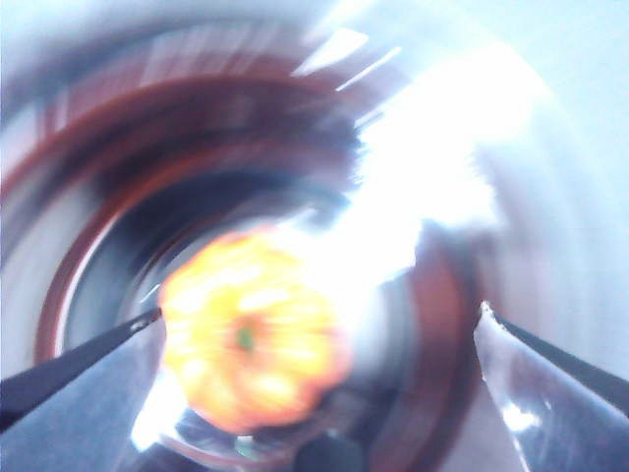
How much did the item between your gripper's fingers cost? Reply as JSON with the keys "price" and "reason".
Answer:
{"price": null, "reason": "The photo doesn't show what it cost."}
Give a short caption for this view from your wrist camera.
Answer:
Small pumpkin amid swirling motion blur
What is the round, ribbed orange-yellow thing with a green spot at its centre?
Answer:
It looks like a small pumpkin, perhaps a toy one.
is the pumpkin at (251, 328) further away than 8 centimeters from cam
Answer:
Yes
